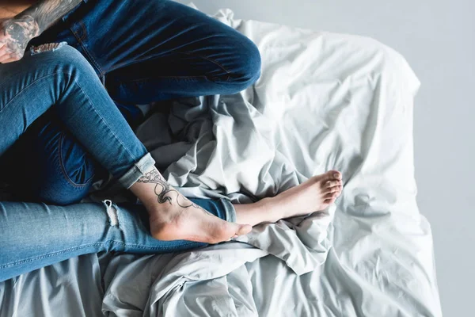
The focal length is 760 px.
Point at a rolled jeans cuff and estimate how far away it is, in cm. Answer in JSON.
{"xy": [137, 171], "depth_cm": 179.1}
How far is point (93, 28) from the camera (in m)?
1.87
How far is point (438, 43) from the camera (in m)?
2.51
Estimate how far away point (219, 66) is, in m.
1.97
